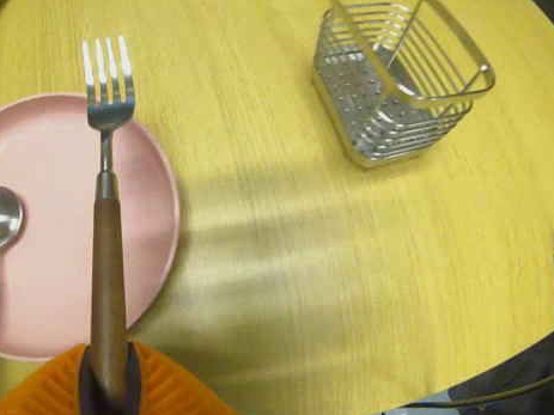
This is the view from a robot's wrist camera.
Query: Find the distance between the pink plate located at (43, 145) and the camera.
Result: roughly 248 mm
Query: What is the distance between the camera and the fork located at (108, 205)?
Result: roughly 154 mm
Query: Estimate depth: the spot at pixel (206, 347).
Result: roughly 225 mm
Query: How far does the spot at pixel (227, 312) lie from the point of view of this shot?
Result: roughly 234 mm
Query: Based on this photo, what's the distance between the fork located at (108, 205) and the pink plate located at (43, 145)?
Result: roughly 146 mm
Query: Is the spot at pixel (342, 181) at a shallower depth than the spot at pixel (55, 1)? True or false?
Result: true
